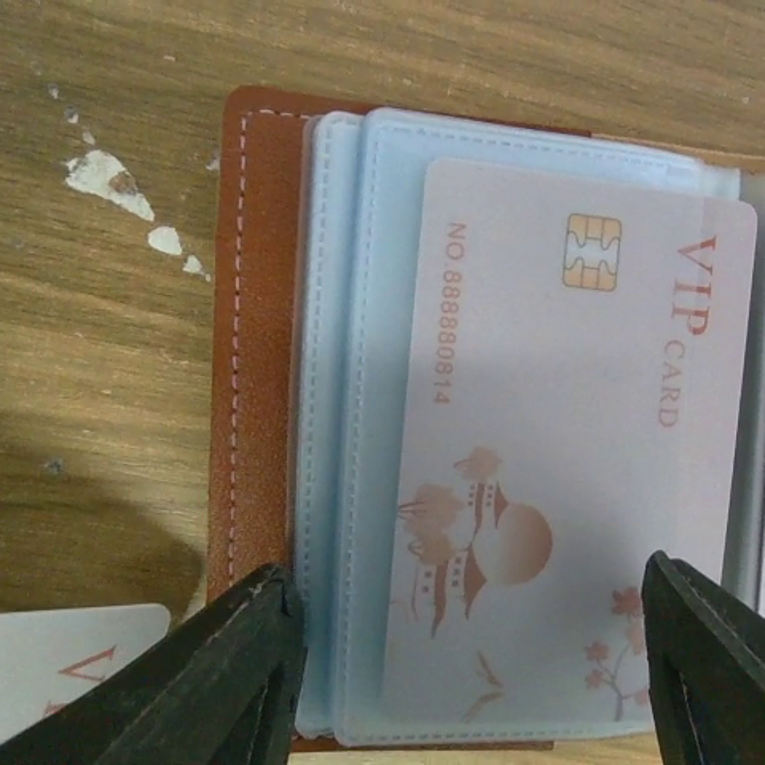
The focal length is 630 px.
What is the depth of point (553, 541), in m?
0.092
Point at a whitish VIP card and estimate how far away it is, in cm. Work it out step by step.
Position in the image: (580, 322)
Opposite edges: (541, 731), (593, 180)
Apparent span = √((593 - 541)² + (731 - 180)²) = 553 px
Real span ≈ 8.3 cm
Depth = focal length × real span / apparent span = 630 × 8.3 / 553 = 9.5 cm
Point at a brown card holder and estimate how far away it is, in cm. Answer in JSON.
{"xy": [262, 251], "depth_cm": 9.3}
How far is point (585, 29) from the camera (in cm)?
10.7
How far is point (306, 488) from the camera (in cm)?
9.1
